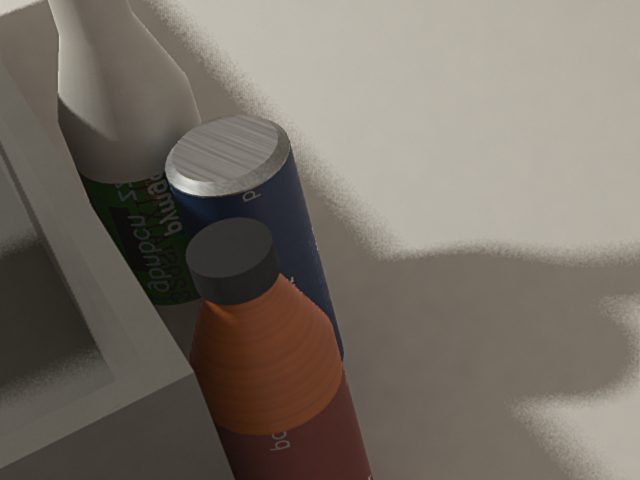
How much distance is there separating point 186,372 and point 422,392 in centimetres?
22.3

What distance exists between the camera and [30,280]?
69.4 centimetres

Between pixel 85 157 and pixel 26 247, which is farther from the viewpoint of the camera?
pixel 26 247

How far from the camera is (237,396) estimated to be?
0.442 metres

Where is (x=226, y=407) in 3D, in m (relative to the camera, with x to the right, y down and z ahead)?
(-0.033, 0.059, 0.447)

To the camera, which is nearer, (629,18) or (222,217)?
(222,217)

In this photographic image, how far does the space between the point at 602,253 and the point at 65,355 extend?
27.3 cm

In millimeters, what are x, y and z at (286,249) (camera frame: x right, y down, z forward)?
(-14, 4, 536)

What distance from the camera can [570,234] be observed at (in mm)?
644

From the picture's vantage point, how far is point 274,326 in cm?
43.6

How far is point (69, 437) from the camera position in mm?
372

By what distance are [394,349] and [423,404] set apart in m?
0.038

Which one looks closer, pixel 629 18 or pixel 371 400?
pixel 371 400

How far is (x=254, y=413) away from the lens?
1.460 feet

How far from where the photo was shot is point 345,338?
24.38 inches

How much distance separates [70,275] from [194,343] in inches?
5.37

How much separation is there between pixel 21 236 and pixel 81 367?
12.3cm

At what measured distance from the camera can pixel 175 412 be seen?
38.6 cm

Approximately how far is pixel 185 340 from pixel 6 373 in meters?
0.098

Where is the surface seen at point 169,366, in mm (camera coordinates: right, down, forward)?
(-45, 38, 384)

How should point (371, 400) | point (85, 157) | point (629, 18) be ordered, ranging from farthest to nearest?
point (629, 18) > point (371, 400) > point (85, 157)

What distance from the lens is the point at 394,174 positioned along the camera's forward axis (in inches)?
27.84

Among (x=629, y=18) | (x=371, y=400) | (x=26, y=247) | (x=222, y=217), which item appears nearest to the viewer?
(x=222, y=217)
